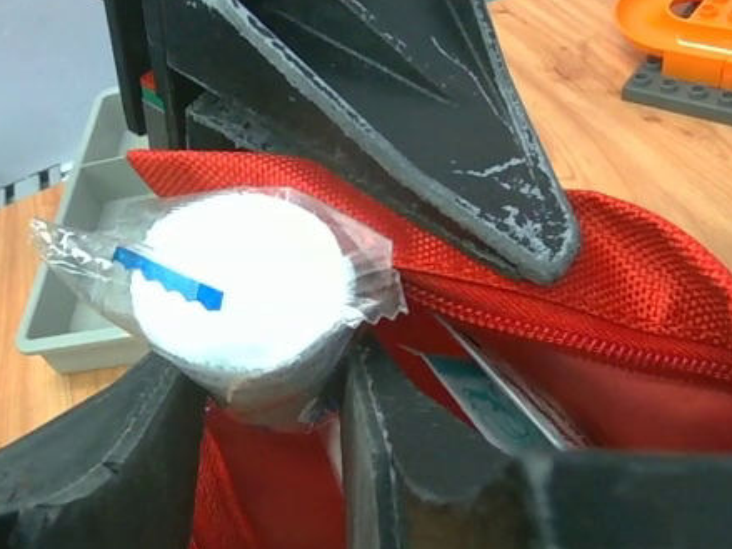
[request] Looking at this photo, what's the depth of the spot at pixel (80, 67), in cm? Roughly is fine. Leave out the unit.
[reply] 54
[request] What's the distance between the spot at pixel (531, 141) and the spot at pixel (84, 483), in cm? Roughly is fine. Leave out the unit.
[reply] 9
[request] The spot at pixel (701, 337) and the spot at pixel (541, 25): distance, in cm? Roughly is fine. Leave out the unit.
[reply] 44
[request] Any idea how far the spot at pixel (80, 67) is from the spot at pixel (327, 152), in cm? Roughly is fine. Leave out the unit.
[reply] 50
